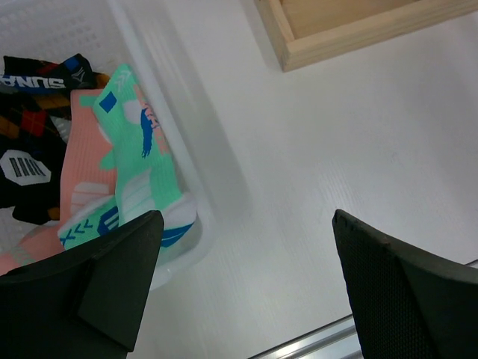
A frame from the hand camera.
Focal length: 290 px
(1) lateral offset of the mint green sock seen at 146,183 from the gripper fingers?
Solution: Left: 0.092 m
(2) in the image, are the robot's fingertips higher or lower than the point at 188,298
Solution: Higher
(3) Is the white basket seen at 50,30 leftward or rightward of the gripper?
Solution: Left
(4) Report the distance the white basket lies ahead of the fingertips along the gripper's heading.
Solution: 0.283 m
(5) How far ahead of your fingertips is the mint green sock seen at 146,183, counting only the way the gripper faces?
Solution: 0.092 m
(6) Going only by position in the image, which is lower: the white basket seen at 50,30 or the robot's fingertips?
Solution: The robot's fingertips
